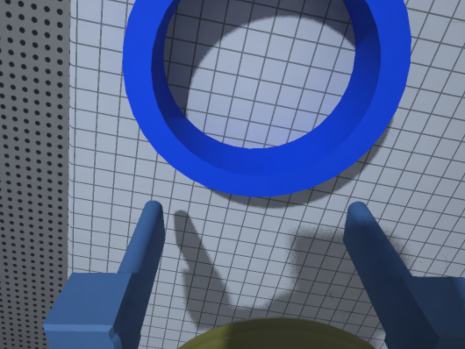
In the pointing direction, the distance still to close between the jaws and the roll of tape at (357, 103) is 0.5 centimeters.
Lining my fingers up with the roll of tape at (357, 103) takes a sideways move of 3.7 centimeters to the right.
Centering the claw on point (193, 276) means moving it 2.9 centimeters to the left and 5.3 centimeters down.
To face point (300, 231) head-on, the hand should translate 2.6 centimeters to the right and 2.2 centimeters down.
Along the camera's viewing axis, point (300, 231) is 16.8 centimeters out.
In the gripper's frame, the roll of tape at (357, 103) sits relative to its pointing line, up or down, at 5.0 centimeters up.
Along where the gripper points, the separation between its tips and point (193, 276) is 2.2 centimeters.
